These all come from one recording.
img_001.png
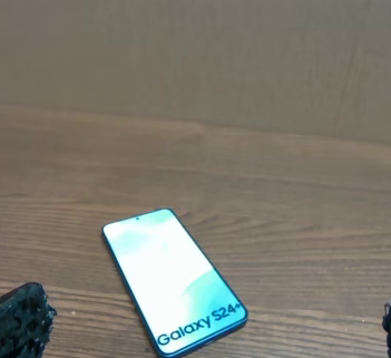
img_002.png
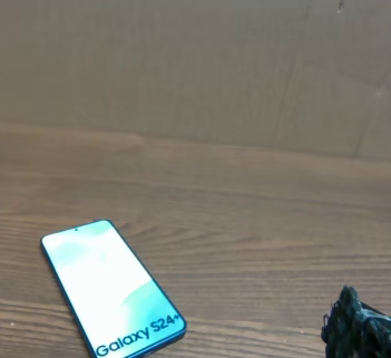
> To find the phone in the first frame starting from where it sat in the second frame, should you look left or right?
Right.
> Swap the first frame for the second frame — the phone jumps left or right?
Left.
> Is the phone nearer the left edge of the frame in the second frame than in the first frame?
Yes.
